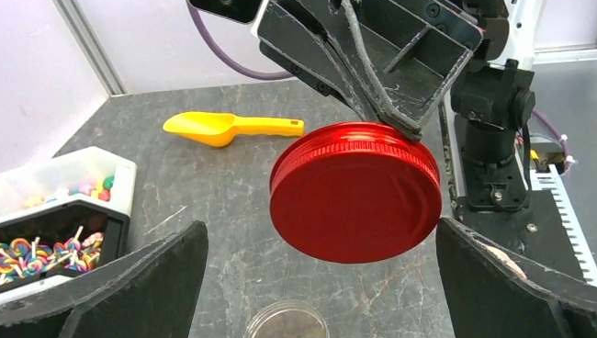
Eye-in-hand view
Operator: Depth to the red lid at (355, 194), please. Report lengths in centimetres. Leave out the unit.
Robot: 13.4
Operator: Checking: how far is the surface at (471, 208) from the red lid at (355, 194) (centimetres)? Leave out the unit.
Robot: 38.7
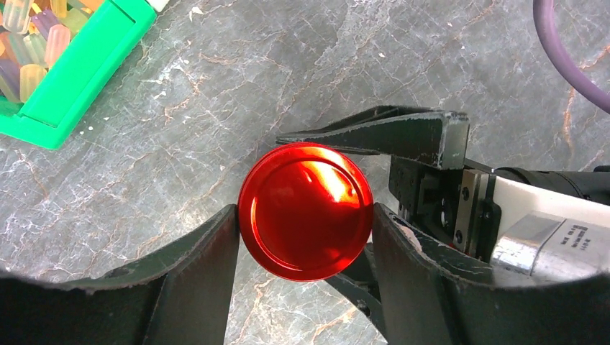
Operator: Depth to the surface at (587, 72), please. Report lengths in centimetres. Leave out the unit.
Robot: 30.6
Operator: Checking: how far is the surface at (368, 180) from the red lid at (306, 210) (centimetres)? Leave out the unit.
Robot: 14.8
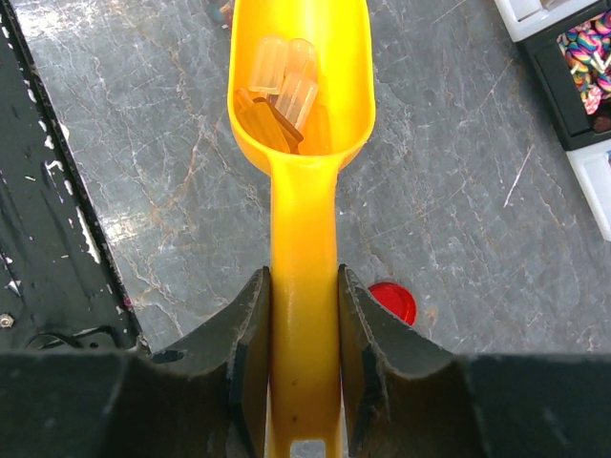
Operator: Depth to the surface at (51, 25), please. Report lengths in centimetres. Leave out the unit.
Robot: 28.4
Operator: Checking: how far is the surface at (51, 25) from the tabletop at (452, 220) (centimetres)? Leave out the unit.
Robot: 36.9
